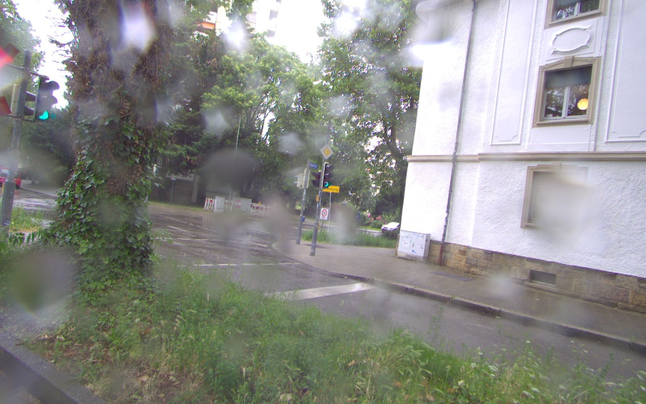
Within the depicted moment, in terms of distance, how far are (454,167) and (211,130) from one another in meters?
25.0

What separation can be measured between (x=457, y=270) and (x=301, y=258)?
5421mm

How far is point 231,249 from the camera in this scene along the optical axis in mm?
11793

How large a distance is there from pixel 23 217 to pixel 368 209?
56.0 metres

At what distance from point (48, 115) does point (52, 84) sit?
1.87 ft

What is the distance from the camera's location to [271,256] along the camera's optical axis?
38.2ft

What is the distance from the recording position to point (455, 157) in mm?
13483

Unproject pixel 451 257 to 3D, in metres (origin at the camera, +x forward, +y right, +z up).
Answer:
(13.29, 4.51, -1.87)

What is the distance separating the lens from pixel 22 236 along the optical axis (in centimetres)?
815

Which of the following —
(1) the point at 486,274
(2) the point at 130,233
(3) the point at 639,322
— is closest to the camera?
(2) the point at 130,233

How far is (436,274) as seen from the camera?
457 inches

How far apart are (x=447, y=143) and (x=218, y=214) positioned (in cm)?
2222

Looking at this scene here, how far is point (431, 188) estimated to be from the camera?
46.7ft

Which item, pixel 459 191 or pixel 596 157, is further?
pixel 459 191

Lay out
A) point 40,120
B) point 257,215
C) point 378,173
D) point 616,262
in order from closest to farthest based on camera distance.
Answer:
point 40,120 < point 616,262 < point 378,173 < point 257,215

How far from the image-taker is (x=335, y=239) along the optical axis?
17.9 meters

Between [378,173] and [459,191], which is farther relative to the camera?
[378,173]

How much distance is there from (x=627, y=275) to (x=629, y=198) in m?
1.89

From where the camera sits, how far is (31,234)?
28.5 feet

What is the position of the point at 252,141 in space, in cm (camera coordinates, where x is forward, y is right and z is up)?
(3517, -660, 540)

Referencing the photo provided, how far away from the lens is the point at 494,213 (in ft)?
40.0

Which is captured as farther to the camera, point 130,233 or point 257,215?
point 257,215

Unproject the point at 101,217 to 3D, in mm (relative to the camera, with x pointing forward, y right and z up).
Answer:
(4150, -2466, -165)
